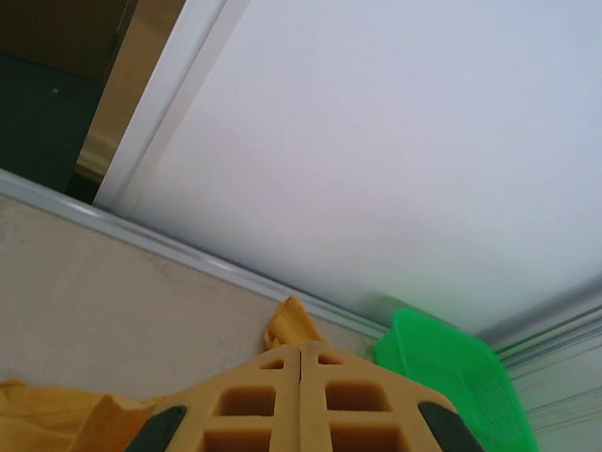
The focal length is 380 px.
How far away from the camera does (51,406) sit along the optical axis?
14.93 inches

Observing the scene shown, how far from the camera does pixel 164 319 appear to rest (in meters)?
0.55

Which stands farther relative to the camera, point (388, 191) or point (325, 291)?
point (325, 291)

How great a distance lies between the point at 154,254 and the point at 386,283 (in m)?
0.49

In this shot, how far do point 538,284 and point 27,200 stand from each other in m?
1.00

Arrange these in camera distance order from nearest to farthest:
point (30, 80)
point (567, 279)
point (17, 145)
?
point (567, 279) → point (17, 145) → point (30, 80)

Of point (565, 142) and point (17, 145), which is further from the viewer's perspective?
point (17, 145)

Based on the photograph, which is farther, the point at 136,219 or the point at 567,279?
the point at 567,279

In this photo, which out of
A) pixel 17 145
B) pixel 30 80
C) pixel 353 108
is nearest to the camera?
pixel 353 108

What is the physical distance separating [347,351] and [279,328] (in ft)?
0.61

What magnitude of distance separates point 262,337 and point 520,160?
1.701ft

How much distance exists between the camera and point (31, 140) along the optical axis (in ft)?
4.65

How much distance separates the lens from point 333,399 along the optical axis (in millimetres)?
72

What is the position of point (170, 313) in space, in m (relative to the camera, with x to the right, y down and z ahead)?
(-0.195, 0.132, 0.558)

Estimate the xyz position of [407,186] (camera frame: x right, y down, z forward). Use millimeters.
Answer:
(182, -68, 644)

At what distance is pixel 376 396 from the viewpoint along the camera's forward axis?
0.07 metres

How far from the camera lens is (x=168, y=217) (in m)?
0.69

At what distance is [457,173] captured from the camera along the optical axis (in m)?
0.63

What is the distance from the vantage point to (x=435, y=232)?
0.72 metres

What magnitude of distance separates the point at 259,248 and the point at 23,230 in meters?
0.39

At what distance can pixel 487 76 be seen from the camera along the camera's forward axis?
51.1 centimetres

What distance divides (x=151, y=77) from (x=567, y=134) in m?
0.62

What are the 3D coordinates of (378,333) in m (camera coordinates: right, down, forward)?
(0.174, 0.241, 0.847)
